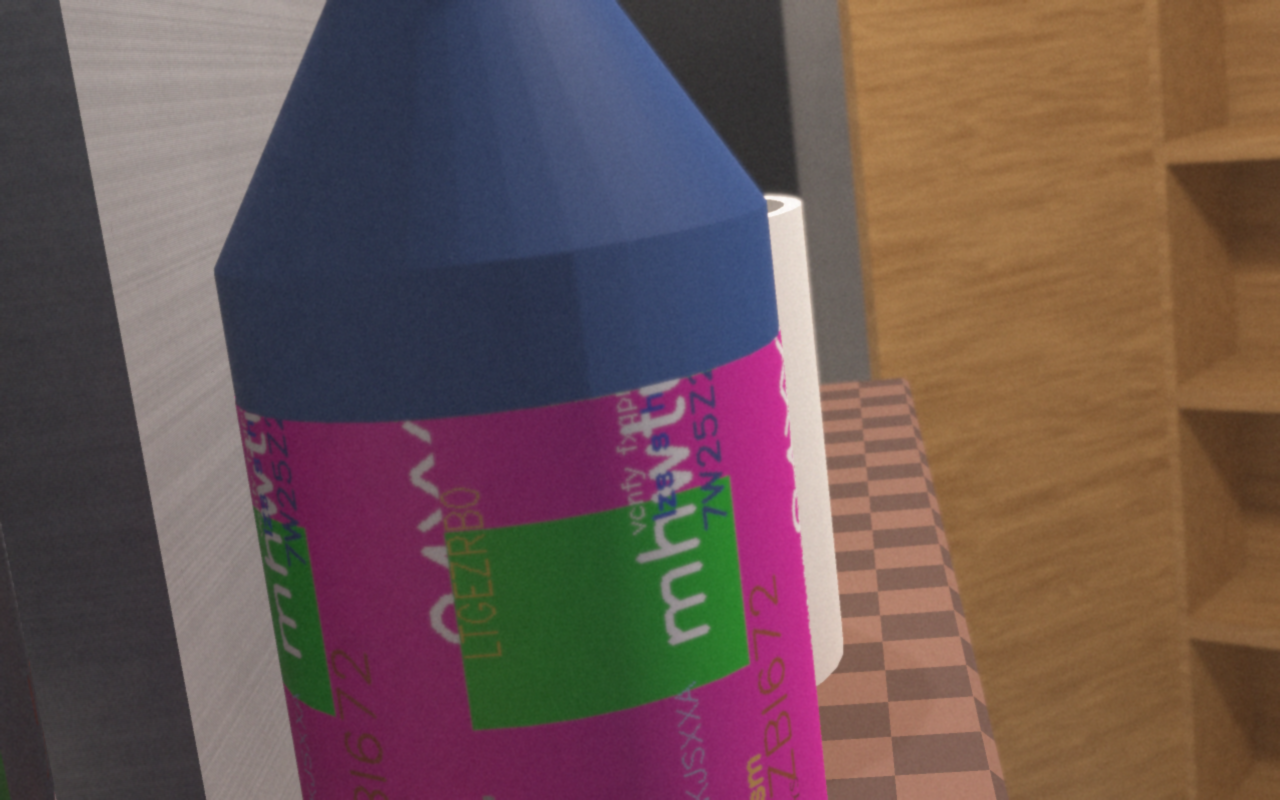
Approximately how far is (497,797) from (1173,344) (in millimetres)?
1335

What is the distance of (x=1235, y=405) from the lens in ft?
4.535

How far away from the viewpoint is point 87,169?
0.670ft

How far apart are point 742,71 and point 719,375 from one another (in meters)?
2.721

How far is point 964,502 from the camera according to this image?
132.3 centimetres

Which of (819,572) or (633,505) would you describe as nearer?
(633,505)

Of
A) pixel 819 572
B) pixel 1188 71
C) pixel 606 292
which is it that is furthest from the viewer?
pixel 1188 71

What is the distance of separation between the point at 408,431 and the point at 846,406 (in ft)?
1.241

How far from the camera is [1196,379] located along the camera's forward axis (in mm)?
1435

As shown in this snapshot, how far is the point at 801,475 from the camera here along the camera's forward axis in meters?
0.290

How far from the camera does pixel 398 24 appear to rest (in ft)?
0.518

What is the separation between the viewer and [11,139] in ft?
0.667

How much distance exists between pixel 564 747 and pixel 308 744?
1.23 inches

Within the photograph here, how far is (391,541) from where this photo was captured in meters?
0.156

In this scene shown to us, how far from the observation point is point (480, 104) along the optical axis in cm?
15.4

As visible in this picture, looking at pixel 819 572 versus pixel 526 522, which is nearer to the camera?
pixel 526 522

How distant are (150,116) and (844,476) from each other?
9.78 inches

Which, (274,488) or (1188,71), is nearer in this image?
(274,488)

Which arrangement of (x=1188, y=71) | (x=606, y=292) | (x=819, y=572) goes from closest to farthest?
(x=606, y=292) < (x=819, y=572) < (x=1188, y=71)

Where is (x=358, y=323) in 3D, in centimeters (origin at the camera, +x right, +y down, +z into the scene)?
(-2.6, -0.7, 15.1)

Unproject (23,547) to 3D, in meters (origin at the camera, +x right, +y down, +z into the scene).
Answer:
(-0.081, 0.019, 0.214)

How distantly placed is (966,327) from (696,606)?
117.1cm

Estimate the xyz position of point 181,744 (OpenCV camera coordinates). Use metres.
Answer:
(-0.062, 0.047, 0.220)
